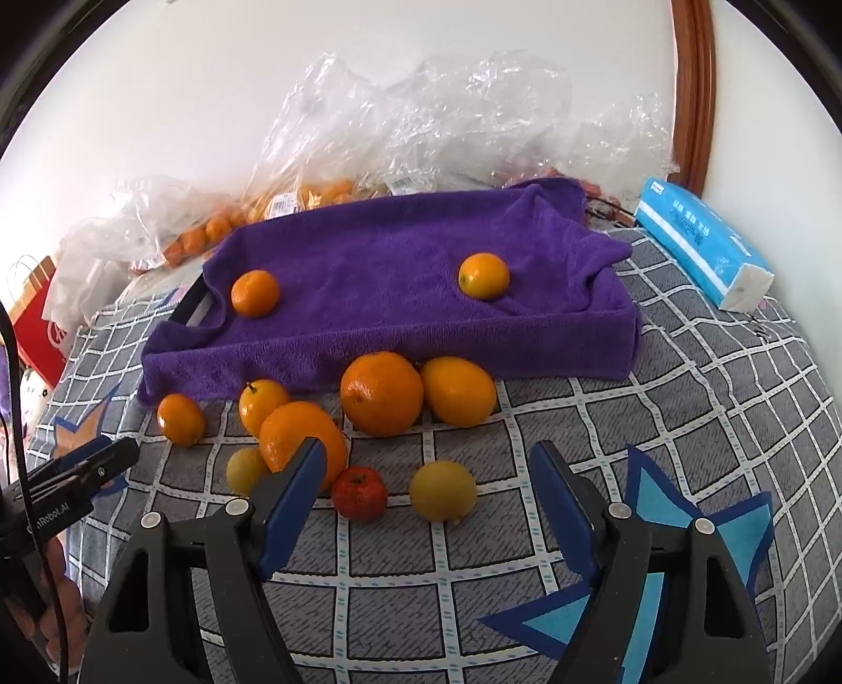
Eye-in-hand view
Question: Need depth of the blue tissue pack seen at (694, 250) from the camera.
1) 12.3 inches
2) 18.3 inches
3) 8.3 inches
4) 27.1 inches
Answer: 3

Question: I'd like to know the width of the yellow fruit seen at (460, 393).
1) 1.3 inches
2) 1.9 inches
Answer: 1

Question: Determine whether the yellow-green fruit seen at (442, 488) is narrower than 1.6 inches.
1) No
2) Yes
Answer: 2

